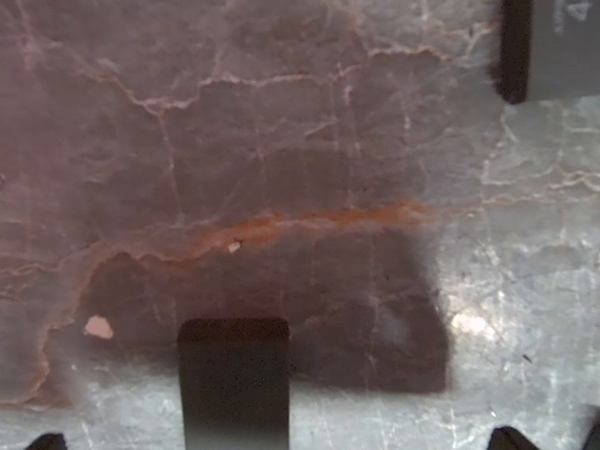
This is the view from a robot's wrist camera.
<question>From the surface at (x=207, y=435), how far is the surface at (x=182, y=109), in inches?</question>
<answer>3 inches.</answer>
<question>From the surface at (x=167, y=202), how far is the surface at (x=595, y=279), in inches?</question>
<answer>4 inches.</answer>
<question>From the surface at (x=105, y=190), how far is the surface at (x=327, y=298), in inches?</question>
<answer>2 inches.</answer>
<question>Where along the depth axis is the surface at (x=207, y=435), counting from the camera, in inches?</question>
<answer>4 inches.</answer>
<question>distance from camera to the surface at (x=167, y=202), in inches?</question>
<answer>4 inches.</answer>
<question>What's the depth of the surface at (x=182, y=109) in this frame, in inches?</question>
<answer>3 inches.</answer>
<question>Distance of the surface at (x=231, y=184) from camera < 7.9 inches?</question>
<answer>Yep.</answer>
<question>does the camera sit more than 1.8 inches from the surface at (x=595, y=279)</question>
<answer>Yep.</answer>
